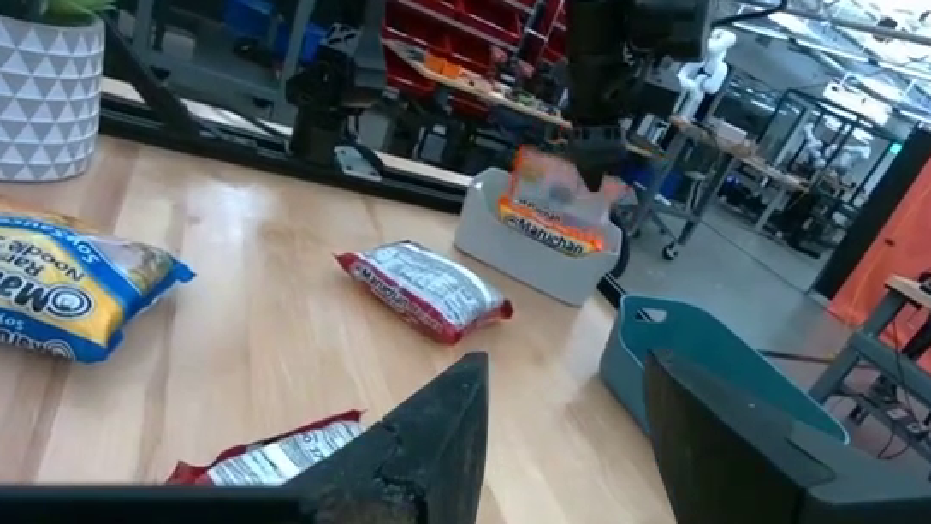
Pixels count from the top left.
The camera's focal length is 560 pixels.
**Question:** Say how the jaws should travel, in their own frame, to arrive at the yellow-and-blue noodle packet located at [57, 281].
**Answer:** 26.0 cm left, 5.3 cm down, 18.4 cm forward

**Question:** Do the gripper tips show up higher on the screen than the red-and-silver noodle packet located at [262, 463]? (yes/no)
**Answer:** yes

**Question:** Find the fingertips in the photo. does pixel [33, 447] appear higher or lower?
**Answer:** lower

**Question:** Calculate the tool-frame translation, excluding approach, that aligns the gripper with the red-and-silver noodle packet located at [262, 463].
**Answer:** 13.1 cm left, 12.2 cm down

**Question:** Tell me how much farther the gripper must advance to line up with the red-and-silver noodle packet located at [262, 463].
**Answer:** 12.1 cm

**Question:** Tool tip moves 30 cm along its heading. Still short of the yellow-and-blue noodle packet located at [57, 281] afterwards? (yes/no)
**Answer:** no

